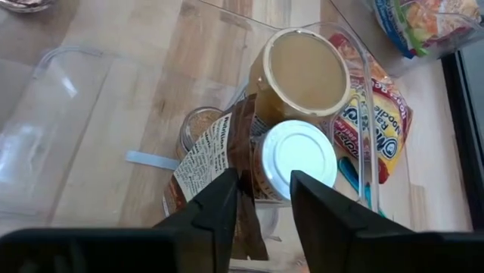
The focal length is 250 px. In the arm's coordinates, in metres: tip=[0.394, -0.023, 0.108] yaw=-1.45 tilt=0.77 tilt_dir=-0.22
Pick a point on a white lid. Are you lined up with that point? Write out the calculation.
White lid: at (299, 158)
Going straight down, the gripper lands at: (251, 185)
Offset right in the picture ≈ 0.023 m
Offset up in the picture ≈ 0.014 m
Picture right, in the arm's axes = (cos(yaw), sin(yaw)) = (cos(-1.45), sin(-1.45)) = (0.121, -0.993)
Picture up, in the arm's axes = (-sin(yaw), cos(yaw)) = (0.993, 0.121)
Move = offset right × picture right + offset up × picture up = 0.023 × (0.121, -0.993) + 0.014 × (0.993, 0.121) = (0.017, -0.021) m
Goal = tip + move = (0.394, -0.023) + (0.017, -0.021) = (0.411, -0.044) m
Length of the move = √(0.017² + (-0.021)²) = 0.027 m
Lined up (within 0.02 m)? 0.027 ≥ 0.02, so no
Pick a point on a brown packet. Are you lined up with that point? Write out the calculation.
Brown packet: at (240, 144)
Going straight down, the gripper lands at: (251, 185)
Offset right in the picture ≈ -0.011 m
Offset up in the picture ≈ 0.017 m
Picture right, in the arm's axes = (cos(yaw), sin(yaw)) = (cos(-1.45), sin(-1.45)) = (0.121, -0.993)
Picture up, in the arm's axes = (-sin(yaw), cos(yaw)) = (0.993, 0.121)
Move = offset right × picture right + offset up × picture up = -0.011 × (0.121, -0.993) + 0.017 × (0.993, 0.121) = (0.016, 0.013) m
Goal = tip + move = (0.394, -0.023) + (0.016, 0.013) = (0.410, -0.010) m
Length of the move = √(0.016² + 0.013²) = 0.021 m
Lined up (within 0.02 m)? 0.021 ≥ 0.02, so no
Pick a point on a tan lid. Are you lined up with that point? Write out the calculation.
Tan lid: at (301, 70)
Going straight down, the gripper lands at: (251, 185)
Offset right in the picture ≈ 0.026 m
Offset up in the picture ≈ 0.067 m
Picture right, in the arm's axes = (cos(yaw), sin(yaw)) = (cos(-1.45), sin(-1.45)) = (0.121, -0.993)
Picture up, in the arm's axes = (-sin(yaw), cos(yaw)) = (0.993, 0.121)
Move = offset right × picture right + offset up × picture up = 0.026 × (0.121, -0.993) + 0.067 × (0.993, 0.121) = (0.070, -0.018) m
Goal = tip + move = (0.394, -0.023) + (0.070, -0.018) = (0.464, -0.041) m
Length of the move = √(0.070² + (-0.018)²) = 0.072 m
Lined up (within 0.02 m)? 0.072 ≥ 0.02, so no
